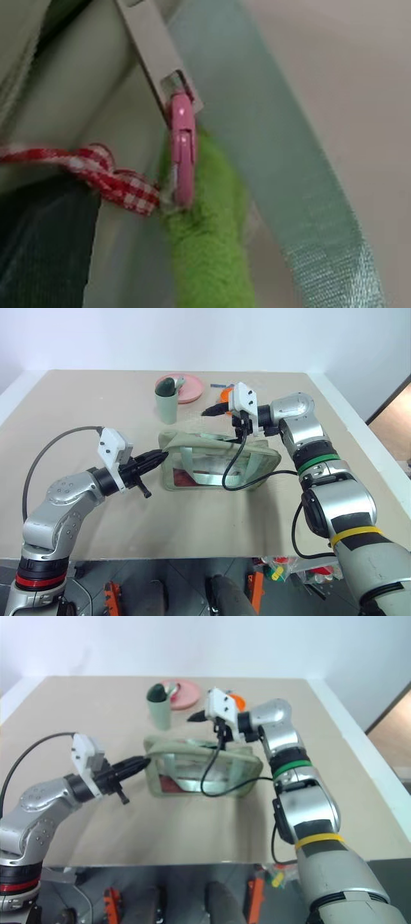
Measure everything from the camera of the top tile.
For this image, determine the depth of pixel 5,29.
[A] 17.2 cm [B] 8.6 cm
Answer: B
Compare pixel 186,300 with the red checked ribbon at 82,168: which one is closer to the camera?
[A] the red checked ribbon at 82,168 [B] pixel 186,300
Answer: A
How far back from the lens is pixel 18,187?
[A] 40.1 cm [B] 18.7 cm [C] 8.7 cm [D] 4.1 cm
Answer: C
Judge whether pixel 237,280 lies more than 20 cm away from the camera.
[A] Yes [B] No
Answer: B
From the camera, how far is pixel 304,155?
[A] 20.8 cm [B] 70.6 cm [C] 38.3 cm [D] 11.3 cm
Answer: D
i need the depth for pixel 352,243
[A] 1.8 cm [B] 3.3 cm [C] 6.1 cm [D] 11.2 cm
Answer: D
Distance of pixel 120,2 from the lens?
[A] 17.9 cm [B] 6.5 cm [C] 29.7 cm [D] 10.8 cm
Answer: D
